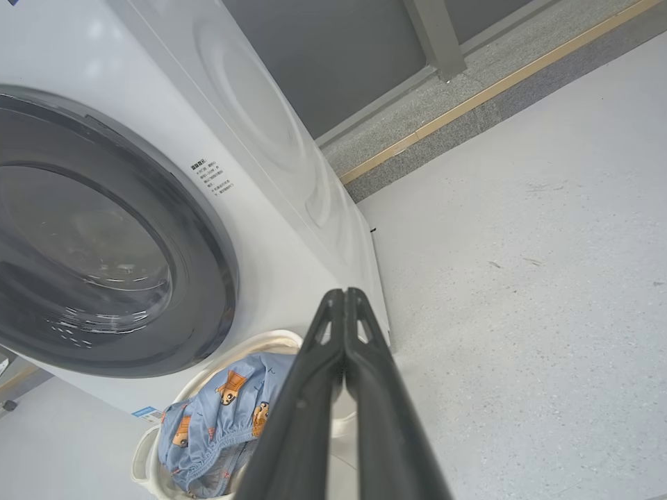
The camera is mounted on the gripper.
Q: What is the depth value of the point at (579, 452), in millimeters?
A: ~405 millimeters
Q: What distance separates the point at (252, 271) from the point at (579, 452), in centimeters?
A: ~49.7 centimeters
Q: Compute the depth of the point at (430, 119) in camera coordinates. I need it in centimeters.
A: ~105.5 centimeters
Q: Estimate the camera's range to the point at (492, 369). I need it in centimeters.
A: ~54.3 centimeters
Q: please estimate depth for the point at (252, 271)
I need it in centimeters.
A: ~52.6 centimeters
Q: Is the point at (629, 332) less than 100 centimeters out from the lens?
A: yes
